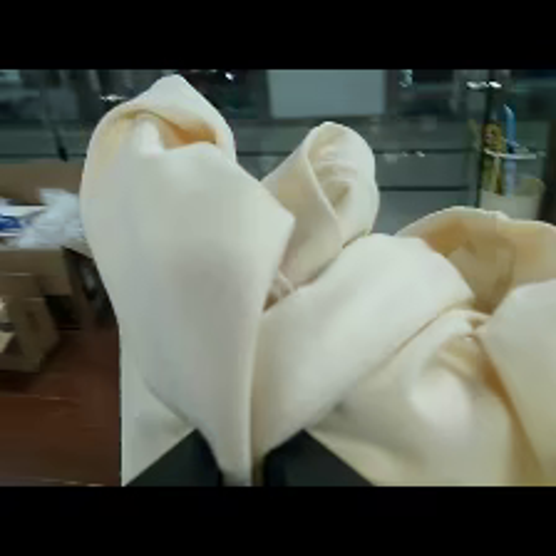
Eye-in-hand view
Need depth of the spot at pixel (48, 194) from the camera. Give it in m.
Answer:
The range from the camera to the spot at pixel (48, 194) is 2.284 metres.
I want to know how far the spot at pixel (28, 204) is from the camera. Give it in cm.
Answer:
The camera sees the spot at pixel (28, 204) at a depth of 226.3 centimetres.
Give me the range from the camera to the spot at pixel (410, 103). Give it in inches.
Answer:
Relative to the camera, the spot at pixel (410, 103) sits at a depth of 124.4 inches.
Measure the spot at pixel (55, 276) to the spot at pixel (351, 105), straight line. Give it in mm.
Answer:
As the crow flies, the spot at pixel (55, 276) to the spot at pixel (351, 105) is 2043 millimetres.
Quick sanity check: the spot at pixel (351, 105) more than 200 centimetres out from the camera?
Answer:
Yes.
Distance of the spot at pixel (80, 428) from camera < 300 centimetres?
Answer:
Yes.
